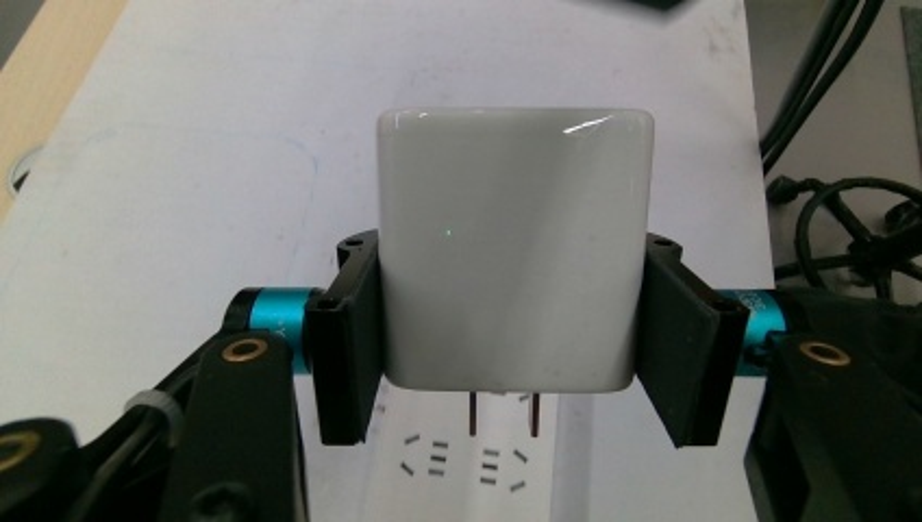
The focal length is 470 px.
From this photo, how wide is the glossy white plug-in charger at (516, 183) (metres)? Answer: About 0.047 m
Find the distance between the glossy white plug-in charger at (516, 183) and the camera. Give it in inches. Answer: About 3.2 in
